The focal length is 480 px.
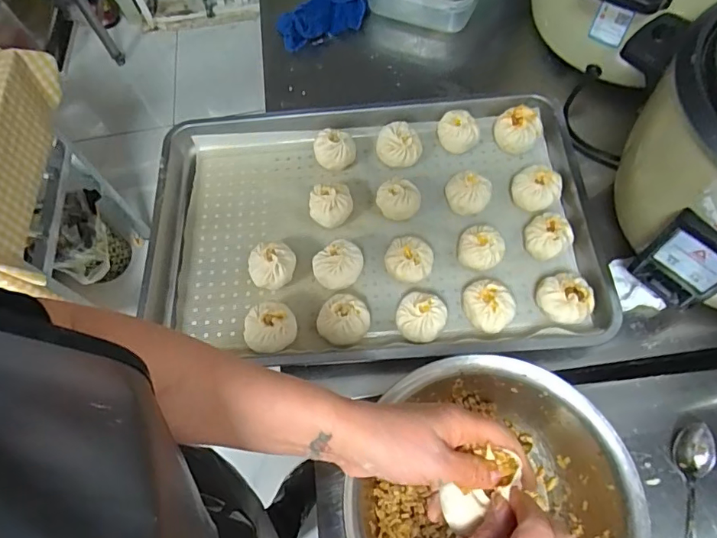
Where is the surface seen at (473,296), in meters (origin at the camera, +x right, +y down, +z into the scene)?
(0.140, 0.033, 0.588)

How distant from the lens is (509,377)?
0.506 metres

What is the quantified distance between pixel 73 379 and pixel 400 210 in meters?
0.494

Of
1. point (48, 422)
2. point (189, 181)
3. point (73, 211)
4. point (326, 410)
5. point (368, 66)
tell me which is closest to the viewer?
point (48, 422)

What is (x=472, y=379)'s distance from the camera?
520 mm

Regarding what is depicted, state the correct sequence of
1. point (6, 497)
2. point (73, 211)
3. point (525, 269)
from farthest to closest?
point (73, 211), point (525, 269), point (6, 497)

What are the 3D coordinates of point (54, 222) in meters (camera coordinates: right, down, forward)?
(-0.760, -0.116, 1.208)

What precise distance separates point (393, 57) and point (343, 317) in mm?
523

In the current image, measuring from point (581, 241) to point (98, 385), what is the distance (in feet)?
1.928

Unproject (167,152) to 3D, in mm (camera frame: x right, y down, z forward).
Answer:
(-287, -175, 725)

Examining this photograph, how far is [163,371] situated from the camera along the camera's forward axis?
34.1 cm

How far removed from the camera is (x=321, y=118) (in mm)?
736

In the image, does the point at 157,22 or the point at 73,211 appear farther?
the point at 157,22

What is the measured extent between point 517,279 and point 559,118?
0.847 feet

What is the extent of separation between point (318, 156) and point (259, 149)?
0.114 metres

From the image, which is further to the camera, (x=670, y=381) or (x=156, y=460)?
(x=670, y=381)

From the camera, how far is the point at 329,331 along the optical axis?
585 millimetres

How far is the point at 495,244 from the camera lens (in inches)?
24.29

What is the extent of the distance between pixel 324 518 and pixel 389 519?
0.298 ft

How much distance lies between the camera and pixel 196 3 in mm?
2071

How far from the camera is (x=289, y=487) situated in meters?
1.227

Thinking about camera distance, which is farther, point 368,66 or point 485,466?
point 368,66

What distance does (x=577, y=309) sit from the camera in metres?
0.571
